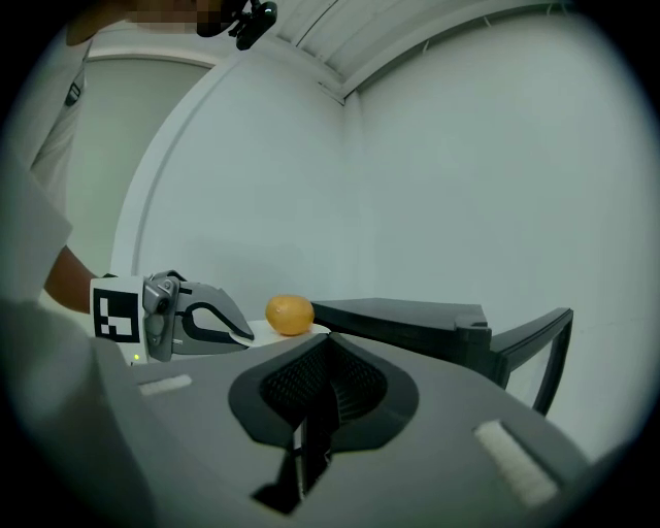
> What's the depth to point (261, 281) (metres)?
0.605 m
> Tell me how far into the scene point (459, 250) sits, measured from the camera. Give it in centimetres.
46.7 cm
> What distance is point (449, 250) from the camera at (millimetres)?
497 mm
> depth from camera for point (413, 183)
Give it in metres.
0.629 m
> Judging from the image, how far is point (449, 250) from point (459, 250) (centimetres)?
3.8 cm
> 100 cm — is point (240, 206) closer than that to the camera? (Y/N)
Y
